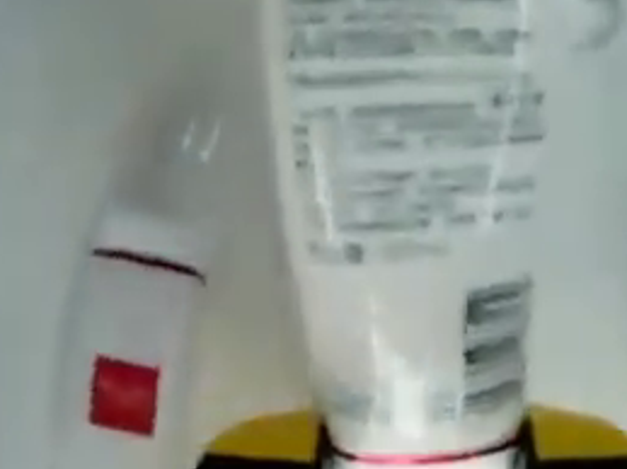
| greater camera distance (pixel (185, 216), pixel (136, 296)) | pixel (185, 216) |
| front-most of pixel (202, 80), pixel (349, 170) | pixel (349, 170) |
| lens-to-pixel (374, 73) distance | 6 centimeters |
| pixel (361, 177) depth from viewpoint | 7 centimeters |
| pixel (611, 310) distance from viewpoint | 16 centimeters |
